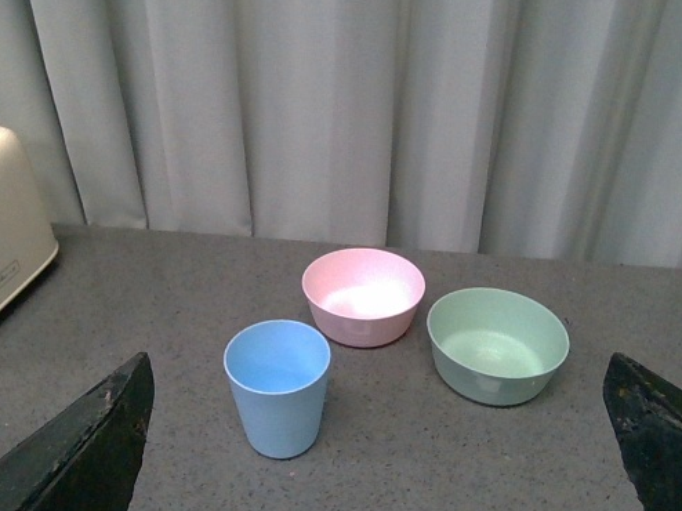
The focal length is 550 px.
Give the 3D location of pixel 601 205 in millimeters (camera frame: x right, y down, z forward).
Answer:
(321, -62, 686)

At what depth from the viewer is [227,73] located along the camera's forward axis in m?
0.585

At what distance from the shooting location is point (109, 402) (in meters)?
0.082

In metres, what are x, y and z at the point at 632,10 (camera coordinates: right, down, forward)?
(0.288, -0.242, 0.543)

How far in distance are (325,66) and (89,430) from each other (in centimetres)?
54.0

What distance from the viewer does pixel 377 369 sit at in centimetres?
50.1

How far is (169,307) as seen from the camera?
0.575m

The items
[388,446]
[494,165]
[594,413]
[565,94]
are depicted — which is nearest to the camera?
[388,446]

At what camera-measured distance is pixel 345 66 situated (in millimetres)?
564

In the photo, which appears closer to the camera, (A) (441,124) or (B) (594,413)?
(B) (594,413)

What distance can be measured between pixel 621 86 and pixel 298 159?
0.364 meters

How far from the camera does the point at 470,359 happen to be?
1.675 ft

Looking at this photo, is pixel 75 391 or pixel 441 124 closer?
pixel 75 391

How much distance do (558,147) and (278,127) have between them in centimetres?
31.5

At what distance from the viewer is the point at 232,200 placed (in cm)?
67.6

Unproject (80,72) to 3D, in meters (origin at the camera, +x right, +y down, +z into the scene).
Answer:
(-0.284, -0.200, 0.583)

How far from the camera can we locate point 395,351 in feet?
1.711

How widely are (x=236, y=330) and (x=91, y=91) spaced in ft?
1.038

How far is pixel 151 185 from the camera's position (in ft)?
2.275

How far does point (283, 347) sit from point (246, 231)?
0.300 meters

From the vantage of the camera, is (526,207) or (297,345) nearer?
(297,345)

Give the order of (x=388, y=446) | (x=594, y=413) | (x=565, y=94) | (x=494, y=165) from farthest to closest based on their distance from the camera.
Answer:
1. (x=494, y=165)
2. (x=565, y=94)
3. (x=594, y=413)
4. (x=388, y=446)

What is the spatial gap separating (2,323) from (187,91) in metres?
0.309
